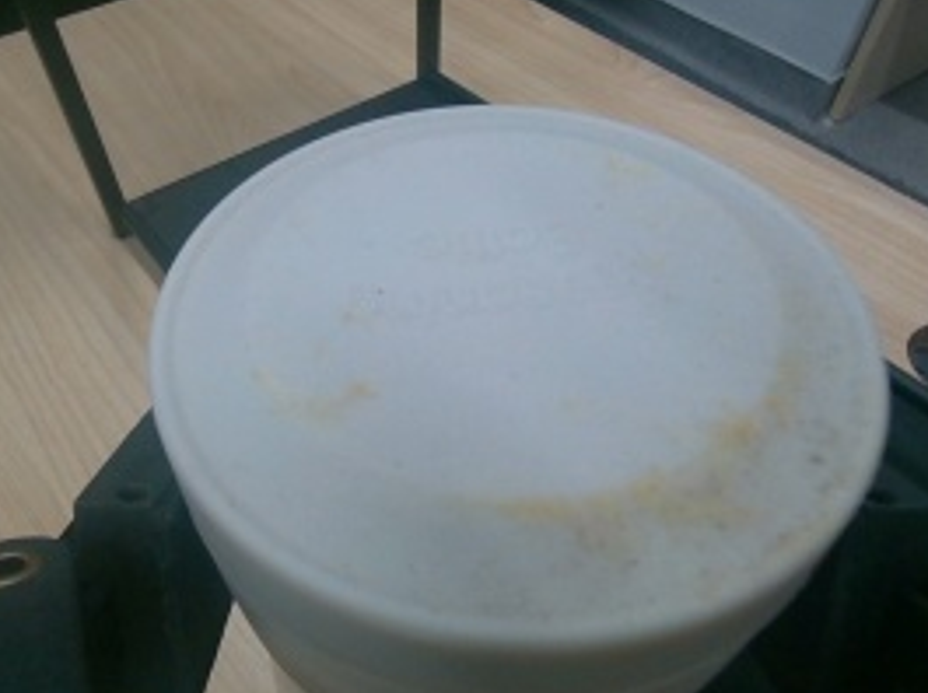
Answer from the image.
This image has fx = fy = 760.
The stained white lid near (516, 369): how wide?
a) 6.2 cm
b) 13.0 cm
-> a)
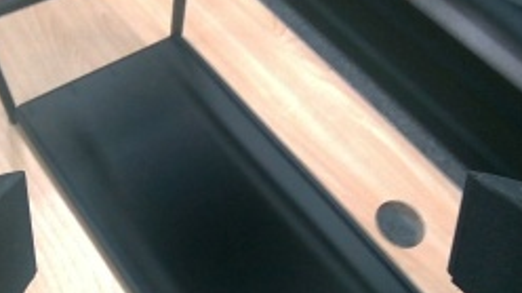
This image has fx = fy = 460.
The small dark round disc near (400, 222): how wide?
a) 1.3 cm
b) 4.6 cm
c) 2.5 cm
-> b)
